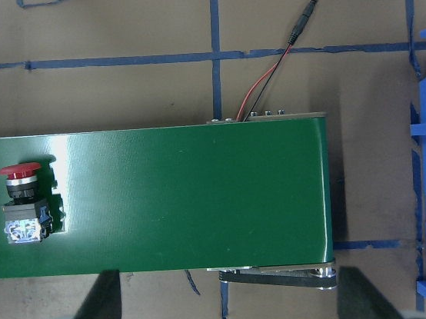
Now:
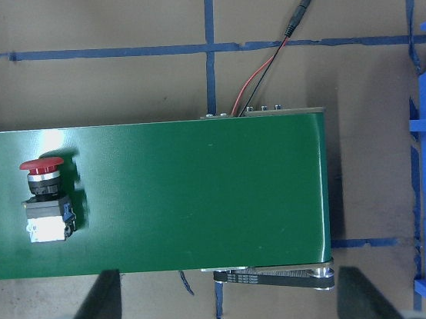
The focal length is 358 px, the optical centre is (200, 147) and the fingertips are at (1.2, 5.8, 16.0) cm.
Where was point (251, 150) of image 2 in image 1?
[254, 153]
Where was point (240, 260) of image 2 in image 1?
[242, 261]
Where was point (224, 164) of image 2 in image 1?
[228, 167]
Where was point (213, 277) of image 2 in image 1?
[218, 277]
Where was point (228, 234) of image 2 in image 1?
[232, 235]
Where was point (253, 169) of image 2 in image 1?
[256, 172]
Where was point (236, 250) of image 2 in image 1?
[238, 250]
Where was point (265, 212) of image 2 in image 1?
[268, 214]
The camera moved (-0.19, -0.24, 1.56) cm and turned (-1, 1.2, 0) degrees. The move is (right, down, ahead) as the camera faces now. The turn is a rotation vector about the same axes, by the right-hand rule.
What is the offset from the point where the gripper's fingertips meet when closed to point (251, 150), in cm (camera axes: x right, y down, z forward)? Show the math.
Same point in image 1: (254, 153)
Lens distortion: small
Corrected for the turn = (254, 153) rotated by (1, -1.2, 0) degrees = (246, 147)
Shift in x = 246 − 251 = -5 px, too small to triangulate
Depth ≈ 35.6 cm
Right of the camera = (x − centre x) × depth / focal length = (251 − 200) × 35.6 / 358 = 5.1 cm
Down from the camera = (y − centre y) × depth / focal length = (150 − 147) × 35.6 / 358 = 0.3 cm
Offset = (right, down, depth) − fingertips = (5.1, 0.3, 35.6) − (1.2, 5.8, 16.0) = (3.9, -5.5, 19.6) cm
Between the fingers? no
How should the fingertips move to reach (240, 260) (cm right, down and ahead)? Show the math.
Same point in image 1: (242, 261)
Lens distortion: small
Corrected for the turn = (242, 261) rotated by (1, -1.2, 0) degrees = (234, 254)
Shift in x = 234 − 240 = -6 px, too small to triangulate
Depth ≈ 35.8 cm
Right of the camera = (x − centre x) × depth / focal length = (240 − 200) × 35.8 / 358 = 4.0 cm
Down from the camera = (y − centre y) × depth / focal length = (260 − 147) × 35.8 / 358 = 11.3 cm
Offset = (right, down, depth) − fingertips = (4.0, 11.3, 35.8) − (1.2, 5.8, 16.0) = (2.8, 5.5, 19.8) cm
Between the fingers? no
